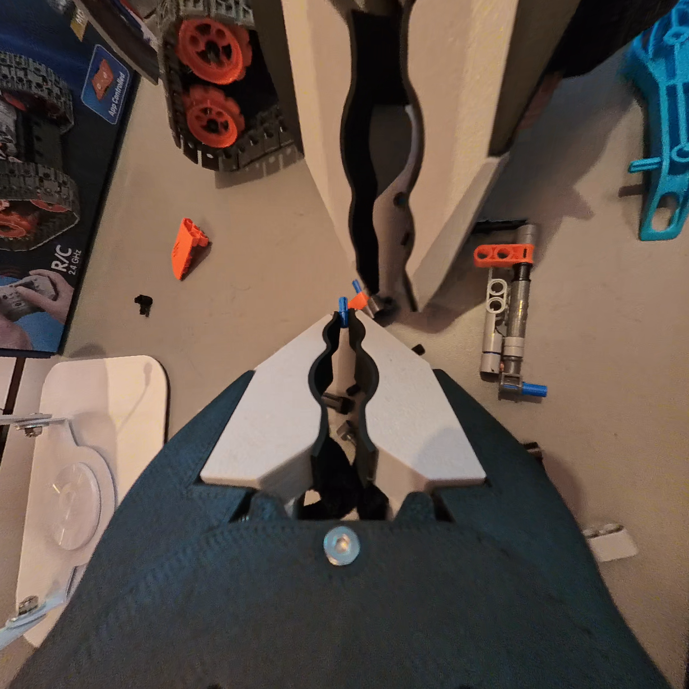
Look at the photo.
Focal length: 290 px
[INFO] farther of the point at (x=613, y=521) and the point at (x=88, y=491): The point at (x=88, y=491)
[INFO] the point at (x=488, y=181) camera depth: 82 mm
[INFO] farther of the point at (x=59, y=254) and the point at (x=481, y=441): The point at (x=59, y=254)
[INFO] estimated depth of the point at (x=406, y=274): 112 mm
